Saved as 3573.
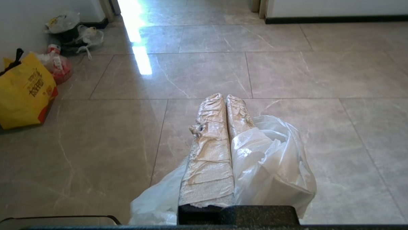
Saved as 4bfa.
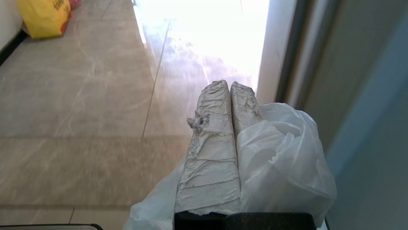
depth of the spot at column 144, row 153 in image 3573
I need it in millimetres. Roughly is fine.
Close to 885 mm.

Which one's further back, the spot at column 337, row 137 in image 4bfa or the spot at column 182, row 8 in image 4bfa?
The more distant is the spot at column 182, row 8 in image 4bfa.

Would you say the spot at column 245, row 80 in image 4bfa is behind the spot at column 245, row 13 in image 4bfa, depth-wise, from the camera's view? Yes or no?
No.

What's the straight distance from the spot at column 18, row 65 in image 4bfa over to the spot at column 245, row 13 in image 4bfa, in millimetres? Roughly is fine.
1221 mm

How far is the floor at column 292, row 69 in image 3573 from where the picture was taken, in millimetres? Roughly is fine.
Close to 1222 mm.

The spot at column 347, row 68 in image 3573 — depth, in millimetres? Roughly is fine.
Looks like 1214 mm.

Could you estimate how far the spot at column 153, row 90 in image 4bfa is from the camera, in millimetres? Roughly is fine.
1089 mm, roughly.

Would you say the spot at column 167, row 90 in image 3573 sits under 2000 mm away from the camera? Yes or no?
Yes.

